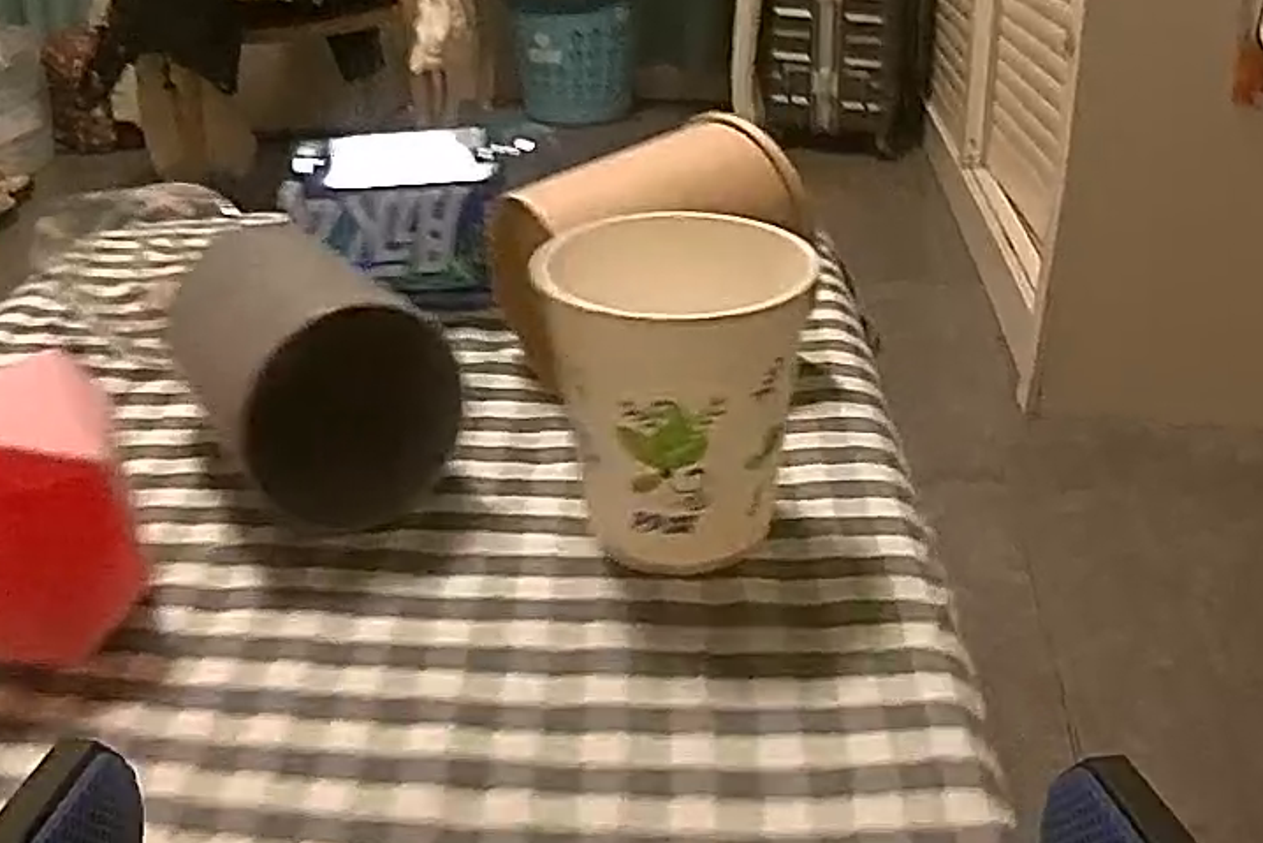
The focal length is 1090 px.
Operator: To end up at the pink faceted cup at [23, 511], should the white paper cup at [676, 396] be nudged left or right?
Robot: Left.
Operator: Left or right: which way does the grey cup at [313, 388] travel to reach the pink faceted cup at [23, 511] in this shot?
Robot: Left.
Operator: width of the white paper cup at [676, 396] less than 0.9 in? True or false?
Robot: False.
